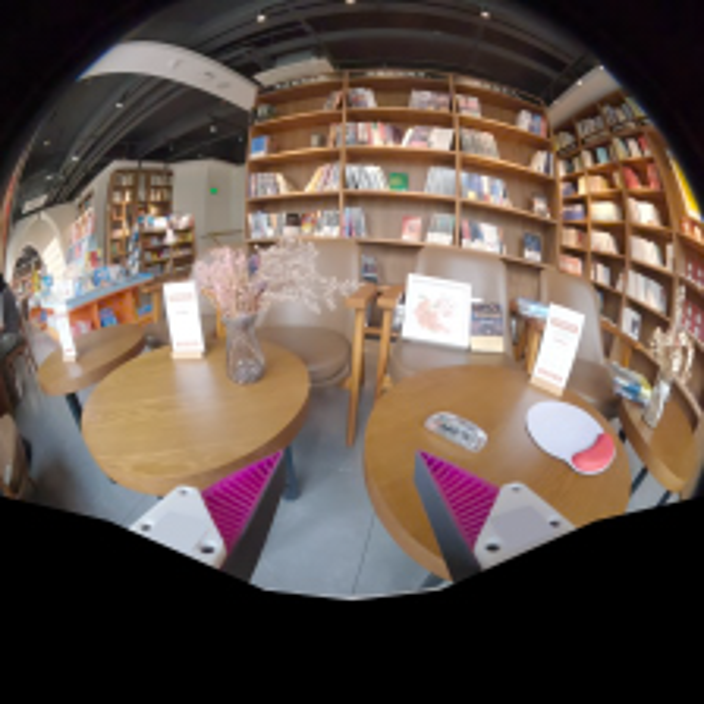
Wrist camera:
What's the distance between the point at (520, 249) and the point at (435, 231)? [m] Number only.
0.85
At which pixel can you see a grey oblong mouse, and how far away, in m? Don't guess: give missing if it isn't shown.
(457, 429), 0.45m
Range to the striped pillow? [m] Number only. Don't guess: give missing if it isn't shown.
missing
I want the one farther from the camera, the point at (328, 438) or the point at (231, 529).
point at (328, 438)
